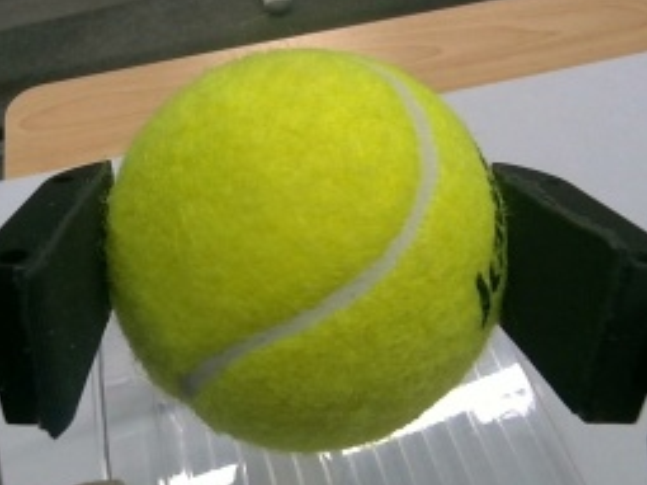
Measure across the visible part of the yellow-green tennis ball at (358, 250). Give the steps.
Actual size ~ 6.8 cm
Opposite edges: (107, 250), (506, 250)
Size in the image = 506 - 107 = 399 px
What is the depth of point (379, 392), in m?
0.083
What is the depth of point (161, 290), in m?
0.088
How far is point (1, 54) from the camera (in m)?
1.448
